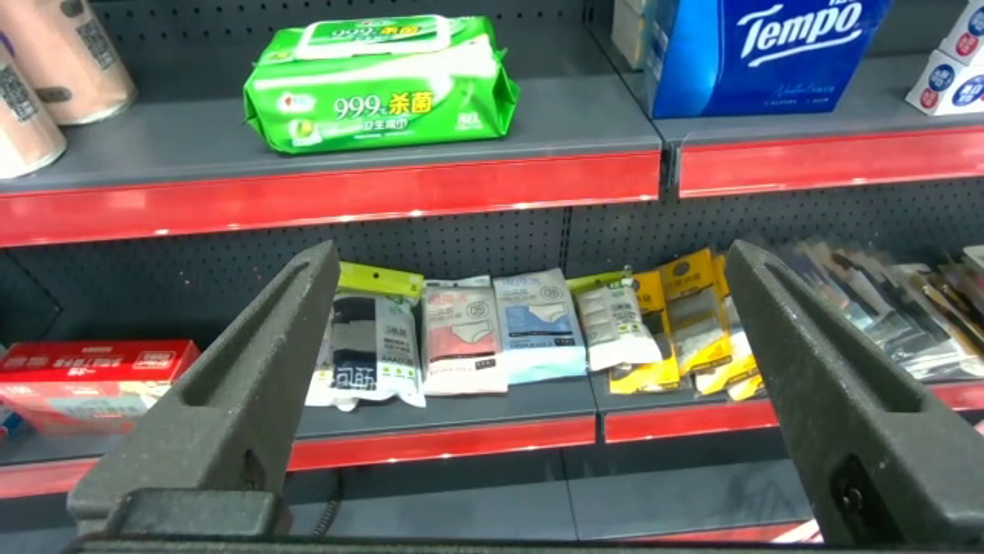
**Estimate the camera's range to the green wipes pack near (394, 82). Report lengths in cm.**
36.6 cm

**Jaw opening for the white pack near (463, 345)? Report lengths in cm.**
11.0 cm

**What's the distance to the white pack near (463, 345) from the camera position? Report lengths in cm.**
74.0 cm

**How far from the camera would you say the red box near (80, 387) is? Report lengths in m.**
0.626 m

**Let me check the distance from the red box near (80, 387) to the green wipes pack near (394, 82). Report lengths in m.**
0.582 m

